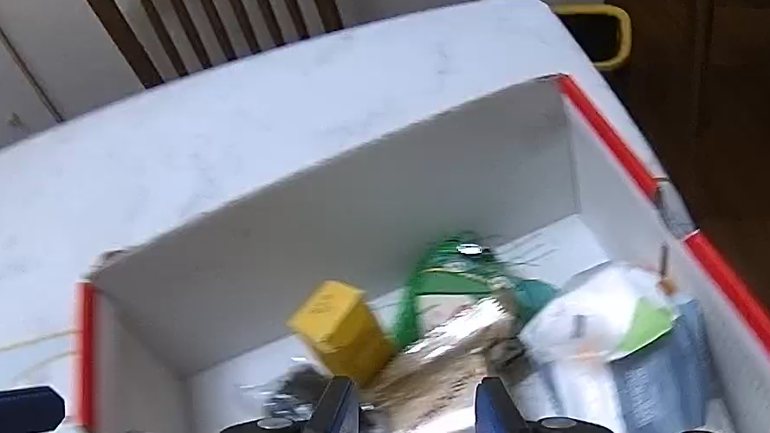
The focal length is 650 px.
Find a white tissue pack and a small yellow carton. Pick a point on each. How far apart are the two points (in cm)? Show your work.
White tissue pack: at (591, 313), depth ≈ 27.7 cm
Small yellow carton: at (341, 332), depth ≈ 29.3 cm
Offset in the image plane ≈ 11.1 cm
Depth offset = 29.3 − 27.7 = 1.6 cm
Distance = √(offset in the image plane² + depth offset²) = √(11.1² + 1.6²) = 11.2 cm
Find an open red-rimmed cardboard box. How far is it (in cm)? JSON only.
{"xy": [337, 180], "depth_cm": 32.7}
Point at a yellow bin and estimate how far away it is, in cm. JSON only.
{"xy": [597, 33], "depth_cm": 130.5}
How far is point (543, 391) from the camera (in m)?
0.305
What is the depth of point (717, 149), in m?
1.376
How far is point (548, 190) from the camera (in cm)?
37.4
